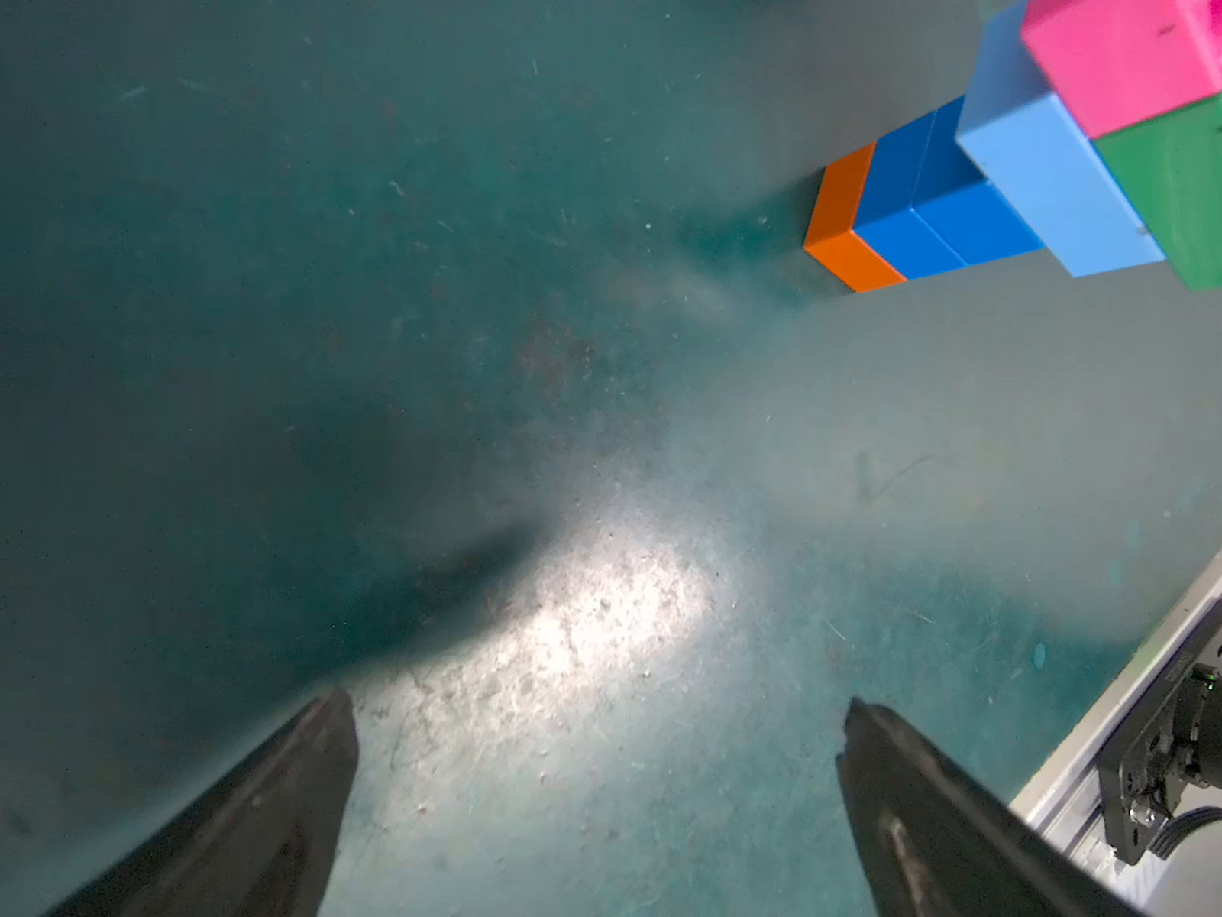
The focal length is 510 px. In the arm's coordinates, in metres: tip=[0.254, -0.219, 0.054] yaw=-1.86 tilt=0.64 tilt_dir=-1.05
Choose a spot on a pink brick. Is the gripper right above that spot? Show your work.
Pink brick: pixel (1129, 59)
Spot straight below the gripper: (526, 651)
Offset right in the picture: about 0.074 m
Offset up in the picture: about 0.110 m
Picture right, in the arm's axes = (cos(yaw), sin(yaw)) = (cos(-1.86), sin(-1.86)) = (-0.285, -0.958)
Picture up, in the arm's axes = (-sin(yaw), cos(yaw)) = (0.958, -0.285)
Move = offset right * picture right + offset up * picture up = 0.074 * (-0.285, -0.958) + 0.110 * (0.958, -0.285) = (0.084, -0.102) m
New position = tip + move = (0.254, -0.219) + (0.084, -0.102) = (0.338, -0.321) m
Distance to move = sqrt(0.084^2 + (-0.102)^2) = 0.132 m
Lined up (within 0.02 m)? 0.132 >= 0.02, so no
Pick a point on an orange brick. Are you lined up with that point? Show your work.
Orange brick: pixel (834, 243)
Spot straight below the gripper: (526, 651)
Offset right in the picture: about 0.098 m
Offset up in the picture: about 0.109 m
Picture right, in the arm's axes = (cos(yaw), sin(yaw)) = (cos(-1.86), sin(-1.86)) = (-0.285, -0.958)
Picture up, in the arm's axes = (-sin(yaw), cos(yaw)) = (0.958, -0.285)
Move = offset right * picture right + offset up * picture up = 0.098 * (-0.285, -0.958) + 0.109 * (0.958, -0.285) = (0.076, -0.125) m
New position = tip + move = (0.254, -0.219) + (0.076, -0.125) = (0.330, -0.344) m
Distance to move = sqrt(0.076^2 + (-0.125)^2) = 0.146 m
Lined up (within 0.02 m)? 0.146 >= 0.02, so no
